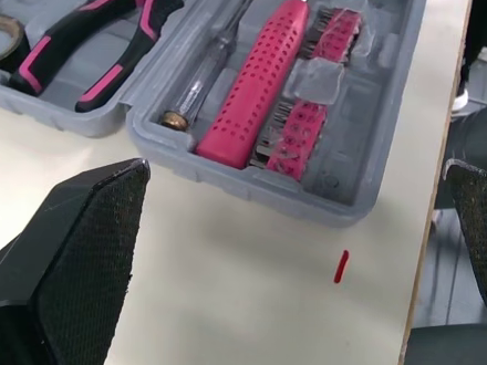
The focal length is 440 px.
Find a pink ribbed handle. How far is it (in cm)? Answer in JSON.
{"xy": [228, 141], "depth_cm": 20.1}
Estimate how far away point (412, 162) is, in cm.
22.9
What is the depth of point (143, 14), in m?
0.245
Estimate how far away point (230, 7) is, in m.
0.263
